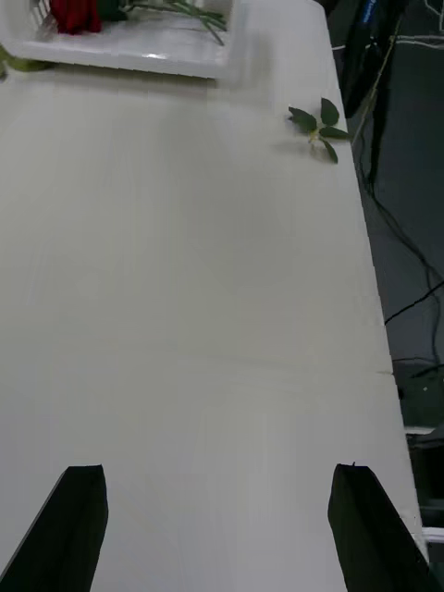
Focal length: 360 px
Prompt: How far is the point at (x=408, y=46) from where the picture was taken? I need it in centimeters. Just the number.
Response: 235.4

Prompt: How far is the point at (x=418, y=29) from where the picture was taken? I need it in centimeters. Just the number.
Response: 248.3

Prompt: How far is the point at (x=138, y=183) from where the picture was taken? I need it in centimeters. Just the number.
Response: 45.8

